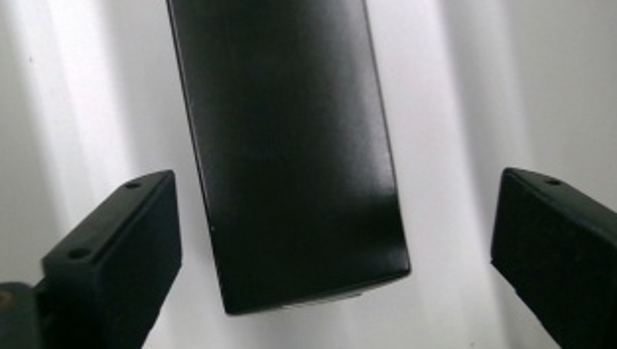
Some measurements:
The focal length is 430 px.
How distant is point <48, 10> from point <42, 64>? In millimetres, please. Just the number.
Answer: 19
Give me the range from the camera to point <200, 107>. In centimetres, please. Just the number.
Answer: 10.1
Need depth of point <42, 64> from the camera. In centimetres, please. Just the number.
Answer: 14.3
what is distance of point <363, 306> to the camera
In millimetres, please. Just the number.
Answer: 170
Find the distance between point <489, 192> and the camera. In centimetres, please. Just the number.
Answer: 17.9
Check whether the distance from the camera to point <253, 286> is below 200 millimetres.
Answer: Yes
